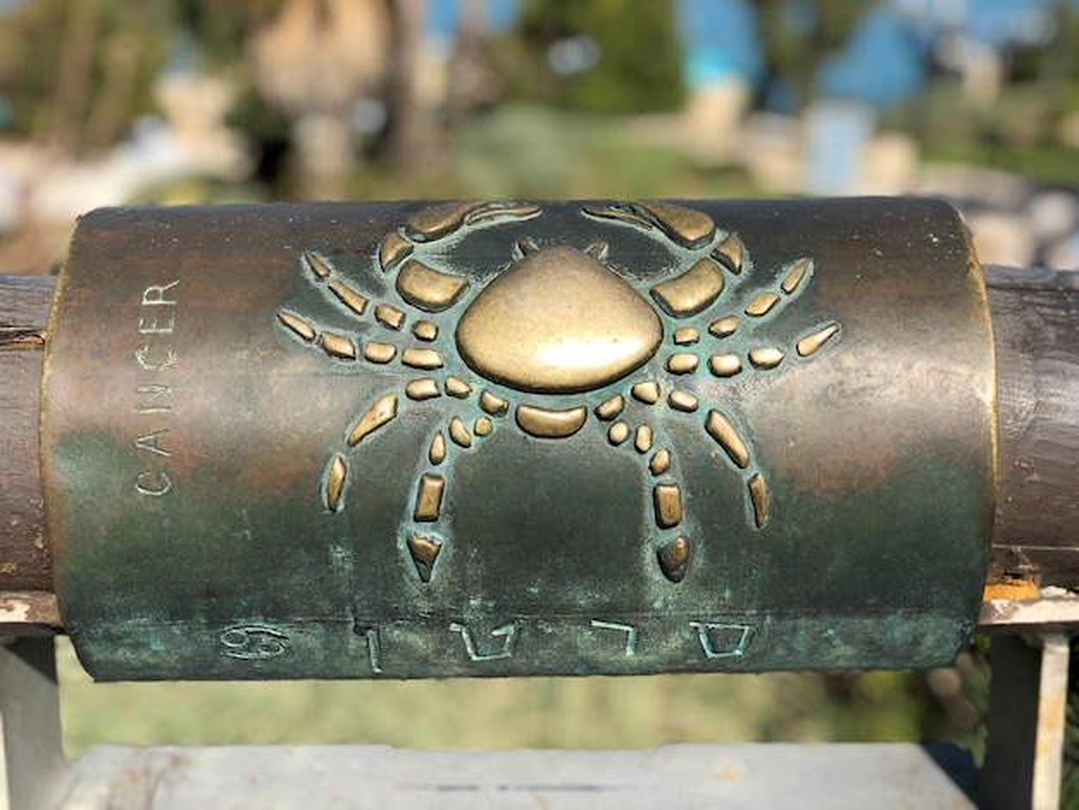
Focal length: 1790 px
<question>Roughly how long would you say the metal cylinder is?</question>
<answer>30.0 cm</answer>
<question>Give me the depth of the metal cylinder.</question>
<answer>56.1 cm</answer>
